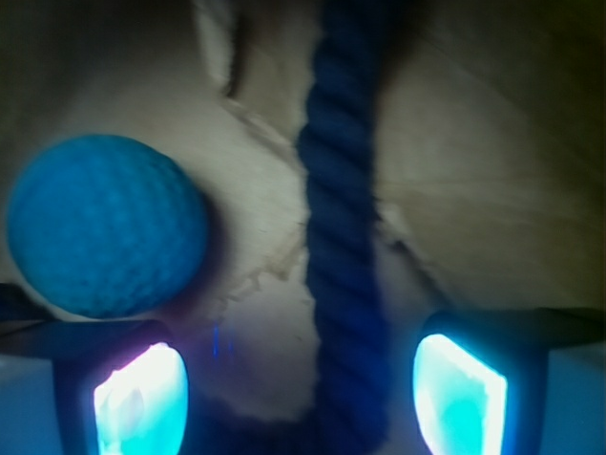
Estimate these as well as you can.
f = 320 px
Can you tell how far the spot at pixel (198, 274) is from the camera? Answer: That's 8.7 cm.
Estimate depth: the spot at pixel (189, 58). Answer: Looks like 8.6 cm.
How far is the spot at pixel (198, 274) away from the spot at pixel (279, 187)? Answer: Roughly 3.3 cm.
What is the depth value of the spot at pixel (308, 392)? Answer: Roughly 8.4 cm from the viewpoint.
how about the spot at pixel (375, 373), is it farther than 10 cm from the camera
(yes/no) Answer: no
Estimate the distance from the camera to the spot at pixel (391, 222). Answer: The camera is 8.2 cm from the spot at pixel (391, 222).
